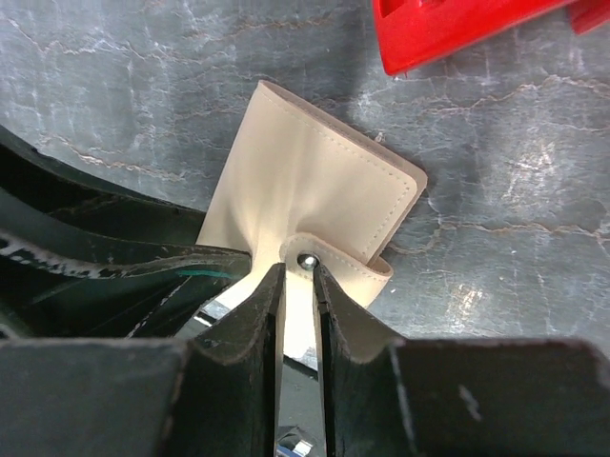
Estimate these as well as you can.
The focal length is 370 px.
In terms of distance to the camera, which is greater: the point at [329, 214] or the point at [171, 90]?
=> point at [171, 90]
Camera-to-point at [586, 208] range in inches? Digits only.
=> 5.0
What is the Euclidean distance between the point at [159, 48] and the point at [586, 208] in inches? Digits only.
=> 7.4
